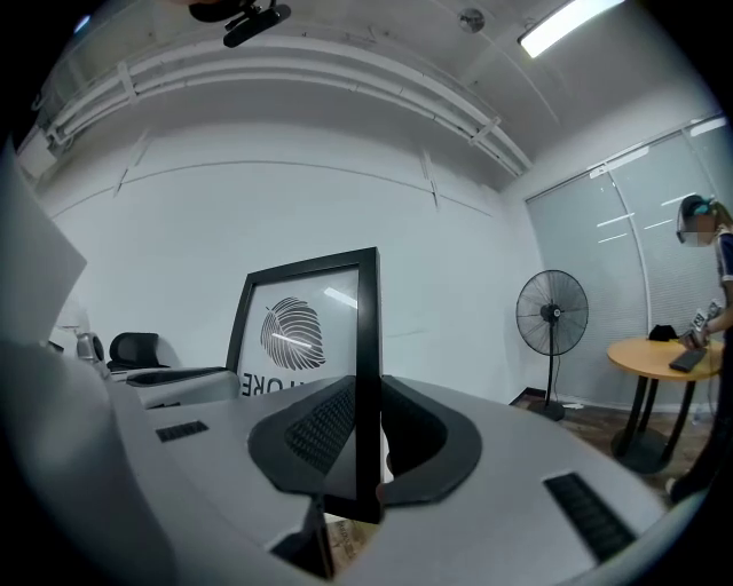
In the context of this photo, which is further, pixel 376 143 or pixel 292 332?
pixel 376 143

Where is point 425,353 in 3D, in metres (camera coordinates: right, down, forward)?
(0.374, 0.403, 1.065)

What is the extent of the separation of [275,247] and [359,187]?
679 mm

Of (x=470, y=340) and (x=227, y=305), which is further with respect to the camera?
(x=470, y=340)

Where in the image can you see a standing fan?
[551,315]

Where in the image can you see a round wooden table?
(665, 356)

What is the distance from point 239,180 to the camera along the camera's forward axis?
0.78m

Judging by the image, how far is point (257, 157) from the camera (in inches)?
32.70

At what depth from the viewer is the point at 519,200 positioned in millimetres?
1650

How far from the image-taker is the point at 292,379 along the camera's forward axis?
0.401 feet

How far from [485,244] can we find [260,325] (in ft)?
6.31

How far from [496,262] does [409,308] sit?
1.24 m

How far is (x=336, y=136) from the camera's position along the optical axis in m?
1.07

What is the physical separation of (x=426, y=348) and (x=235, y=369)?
1111 mm

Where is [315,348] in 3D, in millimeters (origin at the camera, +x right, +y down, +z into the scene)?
(-40, 44, 126)

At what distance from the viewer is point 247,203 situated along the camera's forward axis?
2.597 ft

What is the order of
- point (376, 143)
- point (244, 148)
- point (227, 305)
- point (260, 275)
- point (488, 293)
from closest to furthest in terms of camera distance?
point (260, 275) → point (227, 305) → point (244, 148) → point (376, 143) → point (488, 293)

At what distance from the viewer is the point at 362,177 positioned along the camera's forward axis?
42.75 inches

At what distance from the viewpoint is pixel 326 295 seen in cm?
13.6
